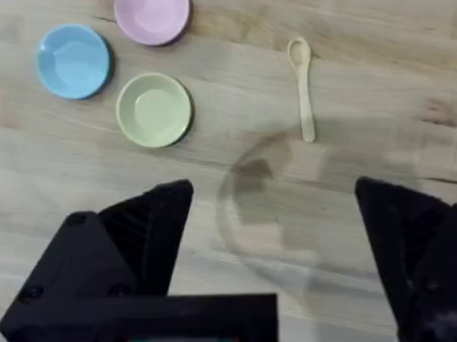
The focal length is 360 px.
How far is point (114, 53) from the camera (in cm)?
39.0
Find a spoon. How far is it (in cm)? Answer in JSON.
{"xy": [299, 50], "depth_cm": 38.3}
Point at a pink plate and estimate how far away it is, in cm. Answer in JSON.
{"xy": [151, 8], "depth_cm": 38.0}
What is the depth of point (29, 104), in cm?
39.6
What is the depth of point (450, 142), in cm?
38.6
